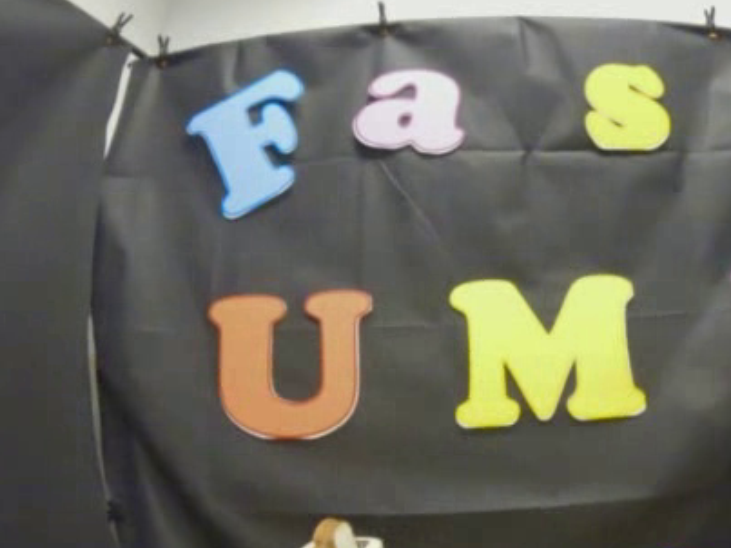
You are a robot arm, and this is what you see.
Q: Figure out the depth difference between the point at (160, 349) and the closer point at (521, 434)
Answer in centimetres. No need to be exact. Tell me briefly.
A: Something like 18cm.
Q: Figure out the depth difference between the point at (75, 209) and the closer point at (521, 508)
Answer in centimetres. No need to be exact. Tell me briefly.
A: Something like 27cm.
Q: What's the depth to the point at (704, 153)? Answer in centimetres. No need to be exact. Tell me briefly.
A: Estimated at 109cm.
